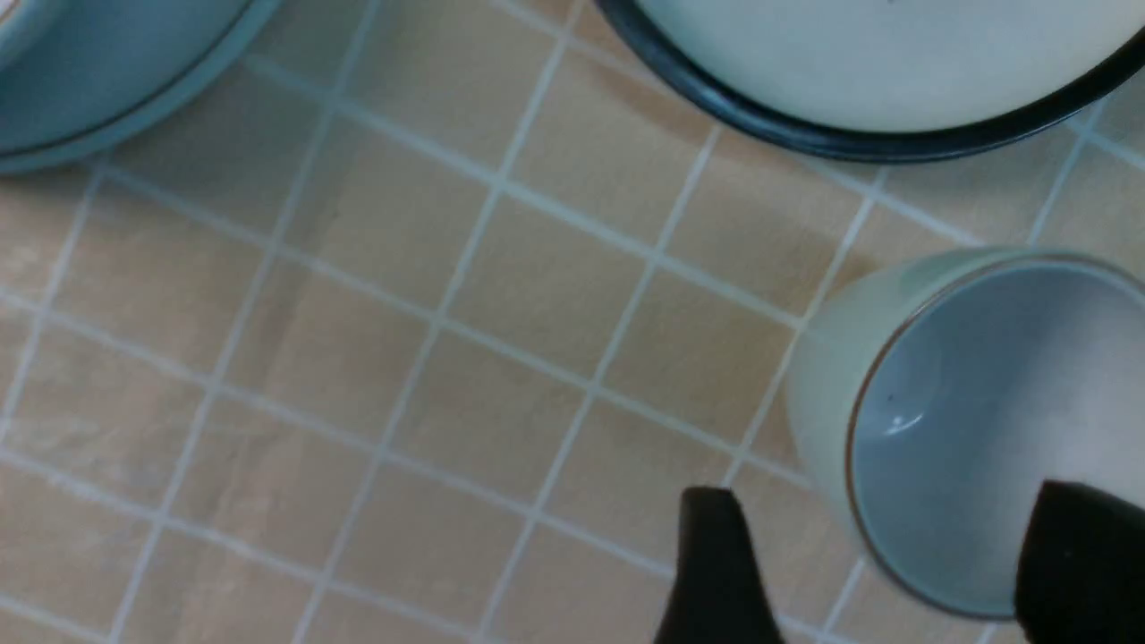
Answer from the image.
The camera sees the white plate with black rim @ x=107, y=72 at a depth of 191 mm.
